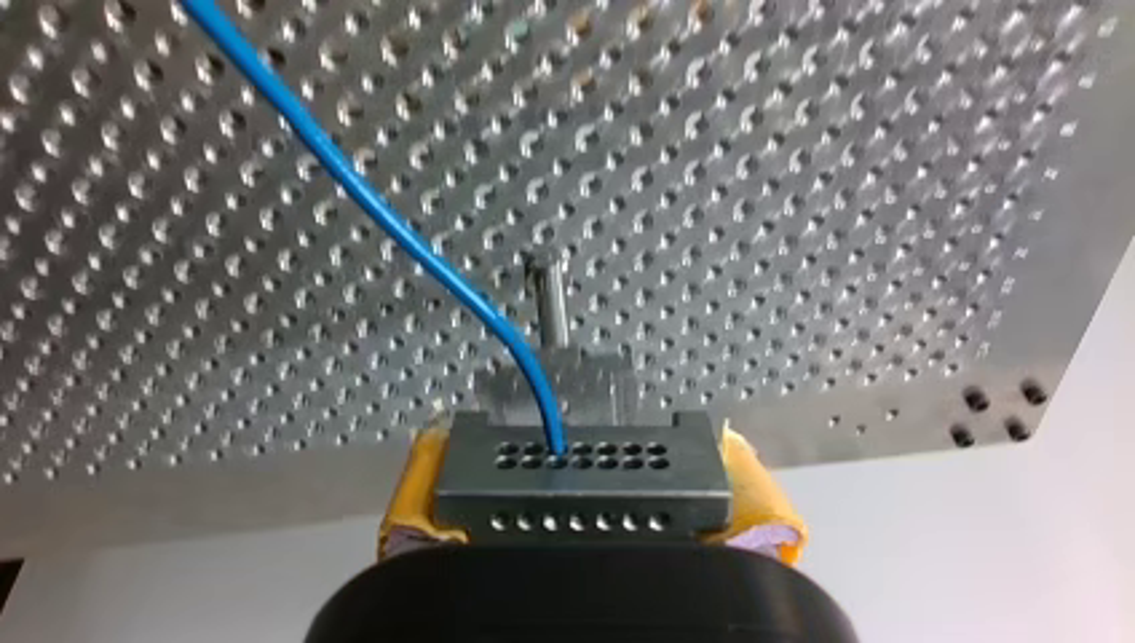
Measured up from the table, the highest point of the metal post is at 0.034m.
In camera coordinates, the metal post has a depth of 0.325m.
